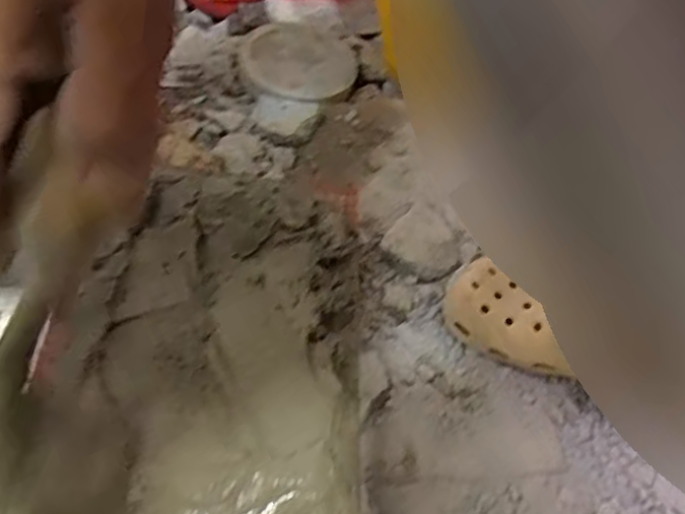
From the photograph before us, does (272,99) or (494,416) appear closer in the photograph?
(494,416)

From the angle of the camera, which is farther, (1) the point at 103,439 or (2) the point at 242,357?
(2) the point at 242,357

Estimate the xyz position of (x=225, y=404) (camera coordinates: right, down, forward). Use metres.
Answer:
(-0.088, 0.111, 0.504)

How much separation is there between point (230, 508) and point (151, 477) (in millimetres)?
57

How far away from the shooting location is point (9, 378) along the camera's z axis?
8.22 inches

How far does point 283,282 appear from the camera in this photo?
0.583 meters

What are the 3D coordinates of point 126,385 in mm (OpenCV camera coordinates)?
(-162, 96, 505)

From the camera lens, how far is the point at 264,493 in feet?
1.494

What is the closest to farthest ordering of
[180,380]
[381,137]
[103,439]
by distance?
[103,439]
[180,380]
[381,137]

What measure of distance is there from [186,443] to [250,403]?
0.055 m

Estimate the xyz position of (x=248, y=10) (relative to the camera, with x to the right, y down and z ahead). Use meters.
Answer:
(-0.140, -0.366, 0.998)

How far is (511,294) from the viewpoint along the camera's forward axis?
593 millimetres

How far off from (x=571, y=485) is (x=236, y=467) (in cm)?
27.5

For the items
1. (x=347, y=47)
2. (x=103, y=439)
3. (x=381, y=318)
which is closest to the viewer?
(x=103, y=439)

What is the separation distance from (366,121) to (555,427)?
1.409 ft

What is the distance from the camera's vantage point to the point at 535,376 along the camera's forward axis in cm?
60.1

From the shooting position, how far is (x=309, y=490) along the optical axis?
18.14 inches

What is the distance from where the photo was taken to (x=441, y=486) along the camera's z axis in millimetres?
539

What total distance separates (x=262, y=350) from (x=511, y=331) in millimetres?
215

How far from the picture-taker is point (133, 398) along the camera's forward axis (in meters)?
0.497

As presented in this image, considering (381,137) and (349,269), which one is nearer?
(349,269)

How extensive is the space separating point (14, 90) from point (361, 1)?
35.99 inches

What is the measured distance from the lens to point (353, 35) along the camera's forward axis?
0.967 m
